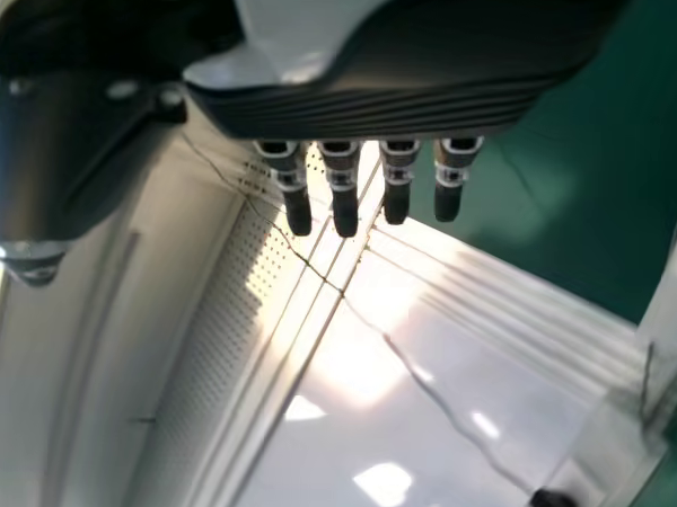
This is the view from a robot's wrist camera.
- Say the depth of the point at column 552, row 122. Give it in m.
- 0.597 meters
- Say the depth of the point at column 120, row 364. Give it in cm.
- 88.0 centimeters
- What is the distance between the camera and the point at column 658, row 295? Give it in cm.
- 44.3 centimeters
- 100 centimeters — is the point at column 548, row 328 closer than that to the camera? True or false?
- true
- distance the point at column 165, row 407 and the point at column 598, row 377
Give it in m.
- 0.955 meters
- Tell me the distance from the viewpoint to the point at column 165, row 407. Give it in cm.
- 98.9 centimeters
